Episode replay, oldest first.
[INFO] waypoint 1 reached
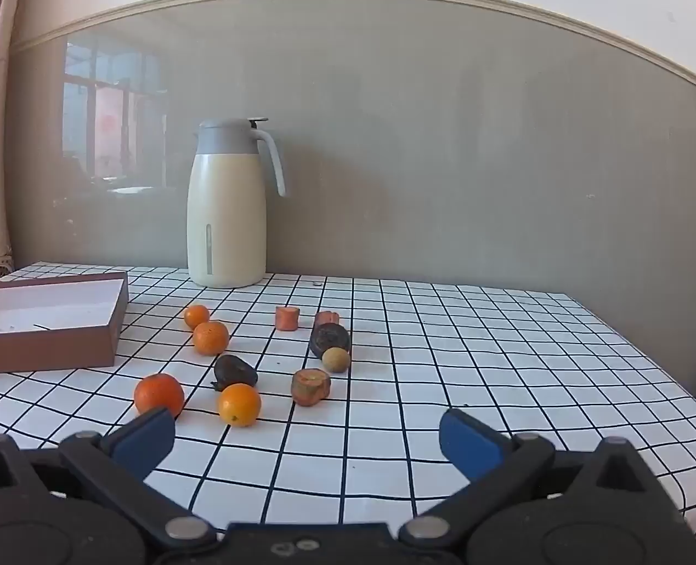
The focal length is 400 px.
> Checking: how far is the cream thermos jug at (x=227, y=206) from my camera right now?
Roughly 608 millimetres
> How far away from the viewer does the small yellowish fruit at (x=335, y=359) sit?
Roughly 402 millimetres
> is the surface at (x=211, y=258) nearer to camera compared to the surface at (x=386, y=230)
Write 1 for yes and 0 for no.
1
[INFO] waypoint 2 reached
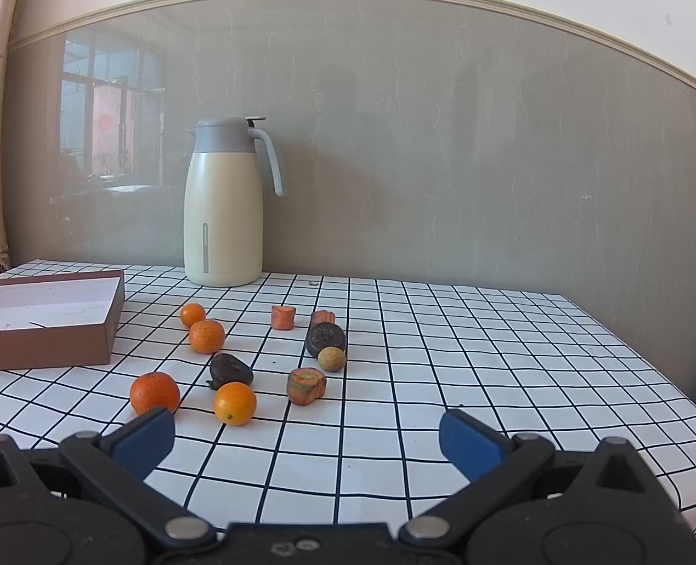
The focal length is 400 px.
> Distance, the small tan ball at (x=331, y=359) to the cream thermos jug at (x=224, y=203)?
Roughly 335 millimetres
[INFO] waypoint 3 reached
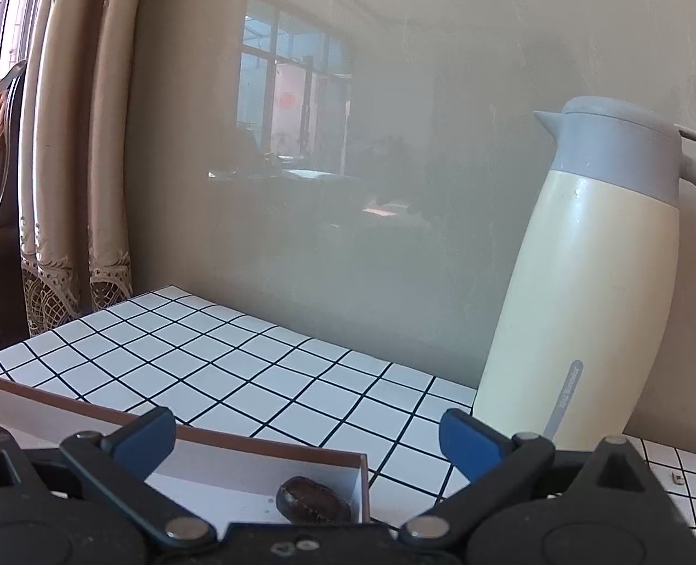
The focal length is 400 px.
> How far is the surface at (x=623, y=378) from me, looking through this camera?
Roughly 227 millimetres
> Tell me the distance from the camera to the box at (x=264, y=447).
Roughly 217 millimetres
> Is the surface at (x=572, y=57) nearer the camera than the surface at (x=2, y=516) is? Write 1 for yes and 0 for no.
0
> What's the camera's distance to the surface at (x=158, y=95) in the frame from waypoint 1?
Roughly 686 millimetres
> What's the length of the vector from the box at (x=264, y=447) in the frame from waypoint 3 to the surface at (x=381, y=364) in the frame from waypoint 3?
Roughly 215 millimetres
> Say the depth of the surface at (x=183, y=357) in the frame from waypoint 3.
Roughly 375 millimetres
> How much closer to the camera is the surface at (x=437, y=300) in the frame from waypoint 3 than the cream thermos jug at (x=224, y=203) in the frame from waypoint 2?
192 millimetres
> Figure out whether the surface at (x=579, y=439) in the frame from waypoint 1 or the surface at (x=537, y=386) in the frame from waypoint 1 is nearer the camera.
The surface at (x=579, y=439) in the frame from waypoint 1
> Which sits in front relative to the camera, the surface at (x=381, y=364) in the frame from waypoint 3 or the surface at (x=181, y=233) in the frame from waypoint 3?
The surface at (x=381, y=364) in the frame from waypoint 3
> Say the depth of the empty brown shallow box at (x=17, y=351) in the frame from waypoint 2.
Roughly 322 millimetres
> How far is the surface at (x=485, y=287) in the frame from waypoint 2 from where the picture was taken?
Roughly 767 millimetres
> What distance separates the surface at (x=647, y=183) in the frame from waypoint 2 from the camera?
Roughly 703 millimetres
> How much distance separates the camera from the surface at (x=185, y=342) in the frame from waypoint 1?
Roughly 448 millimetres
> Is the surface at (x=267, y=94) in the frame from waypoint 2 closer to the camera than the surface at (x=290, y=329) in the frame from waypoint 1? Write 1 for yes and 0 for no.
0
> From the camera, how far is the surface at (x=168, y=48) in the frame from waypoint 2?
Roughly 659 millimetres
